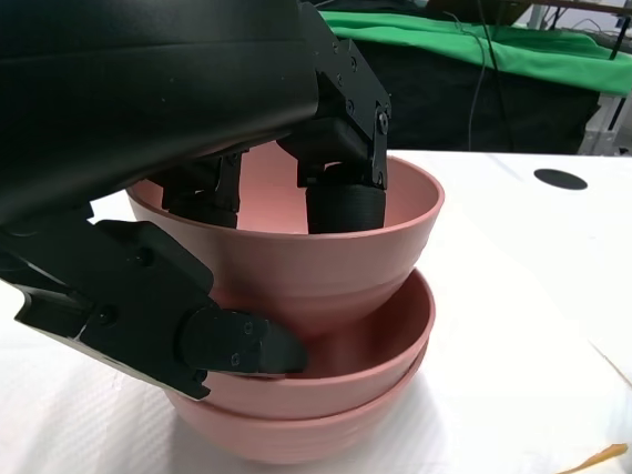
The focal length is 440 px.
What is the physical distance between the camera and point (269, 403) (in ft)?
0.463

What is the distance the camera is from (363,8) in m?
1.006

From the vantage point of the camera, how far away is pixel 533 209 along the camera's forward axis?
0.442 meters

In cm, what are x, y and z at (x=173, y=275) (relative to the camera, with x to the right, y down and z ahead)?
(-3.0, 0.8, 9.5)

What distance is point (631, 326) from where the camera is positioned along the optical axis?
0.290 m

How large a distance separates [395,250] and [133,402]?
0.514 ft

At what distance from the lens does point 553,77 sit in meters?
0.831

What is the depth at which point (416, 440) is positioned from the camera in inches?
8.08

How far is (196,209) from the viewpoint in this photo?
140mm

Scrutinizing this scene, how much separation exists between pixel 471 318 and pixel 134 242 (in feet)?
0.809

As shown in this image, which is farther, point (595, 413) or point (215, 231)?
point (595, 413)

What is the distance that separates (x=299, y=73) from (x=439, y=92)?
80.7 centimetres

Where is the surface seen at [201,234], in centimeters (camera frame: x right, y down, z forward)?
(-3.2, -0.1, 12.4)

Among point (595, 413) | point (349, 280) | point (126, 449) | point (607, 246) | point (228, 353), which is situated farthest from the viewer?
point (607, 246)

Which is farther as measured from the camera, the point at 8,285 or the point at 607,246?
the point at 607,246

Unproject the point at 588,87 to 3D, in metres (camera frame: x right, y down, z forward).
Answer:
(0.541, -0.298, 0.849)

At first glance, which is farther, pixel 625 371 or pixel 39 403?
pixel 625 371

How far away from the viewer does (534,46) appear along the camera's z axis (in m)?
0.870

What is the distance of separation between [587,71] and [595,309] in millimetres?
727

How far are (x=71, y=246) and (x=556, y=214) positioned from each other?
0.456m

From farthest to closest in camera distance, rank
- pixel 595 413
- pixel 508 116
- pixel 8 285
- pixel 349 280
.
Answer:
pixel 508 116
pixel 8 285
pixel 595 413
pixel 349 280

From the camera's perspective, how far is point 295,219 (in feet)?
0.725

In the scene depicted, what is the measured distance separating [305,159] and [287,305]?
0.044m
